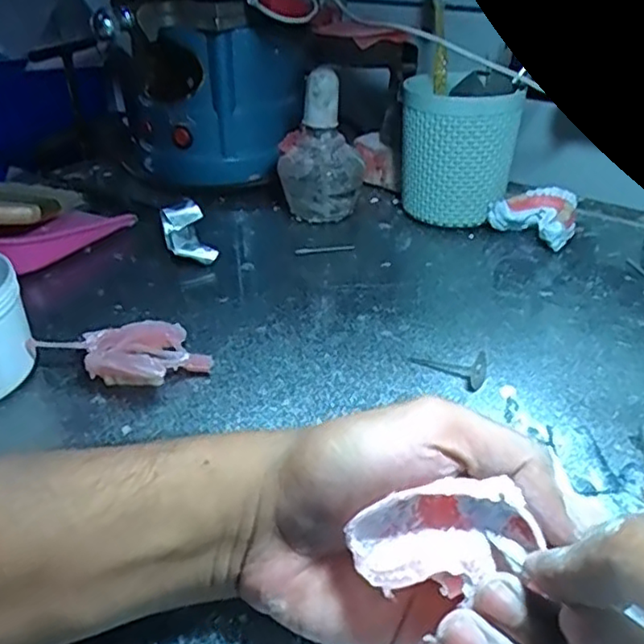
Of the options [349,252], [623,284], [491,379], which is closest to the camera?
[491,379]

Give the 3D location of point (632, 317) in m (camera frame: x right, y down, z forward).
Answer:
(0.203, -0.003, 0.417)

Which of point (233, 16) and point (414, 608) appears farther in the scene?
point (233, 16)

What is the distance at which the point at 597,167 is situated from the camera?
603 mm

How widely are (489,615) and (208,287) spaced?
32.3 centimetres

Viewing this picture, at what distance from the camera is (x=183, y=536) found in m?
0.21

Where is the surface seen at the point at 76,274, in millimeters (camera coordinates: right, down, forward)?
(-190, -37, 494)

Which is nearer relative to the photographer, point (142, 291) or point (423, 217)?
point (142, 291)

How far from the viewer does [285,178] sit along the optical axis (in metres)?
0.54

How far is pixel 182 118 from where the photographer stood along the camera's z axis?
1.927ft

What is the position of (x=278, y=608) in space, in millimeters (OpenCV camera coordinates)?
(-14, 95, 212)

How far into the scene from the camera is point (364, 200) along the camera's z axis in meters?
0.59

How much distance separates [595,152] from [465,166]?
0.19 meters

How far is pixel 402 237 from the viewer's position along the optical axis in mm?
525

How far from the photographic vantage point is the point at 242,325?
1.358ft

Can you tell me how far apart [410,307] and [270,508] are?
24.5 centimetres

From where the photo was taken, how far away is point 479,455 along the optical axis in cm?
20.6

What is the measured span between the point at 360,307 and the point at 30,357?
206 millimetres

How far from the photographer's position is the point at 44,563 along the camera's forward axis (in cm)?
19.9

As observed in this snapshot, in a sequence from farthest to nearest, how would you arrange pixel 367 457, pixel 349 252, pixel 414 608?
pixel 349 252
pixel 414 608
pixel 367 457

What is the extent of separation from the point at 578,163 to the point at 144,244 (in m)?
0.41

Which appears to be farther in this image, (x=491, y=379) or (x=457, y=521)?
(x=491, y=379)

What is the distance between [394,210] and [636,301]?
0.22 metres
